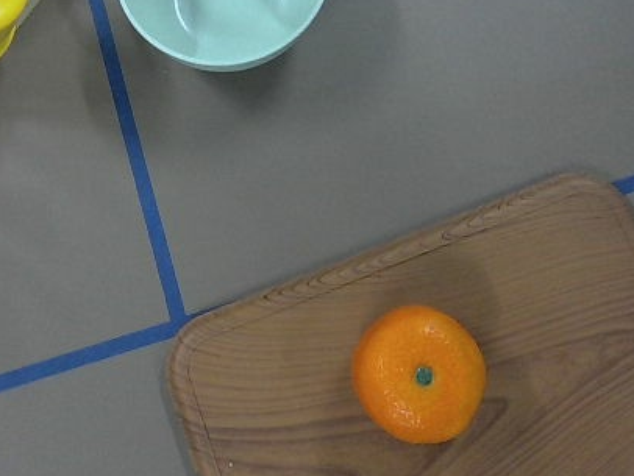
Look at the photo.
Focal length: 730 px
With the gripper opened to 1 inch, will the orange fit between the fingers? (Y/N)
N
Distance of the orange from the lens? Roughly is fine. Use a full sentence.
The orange sits 15 inches from the camera.
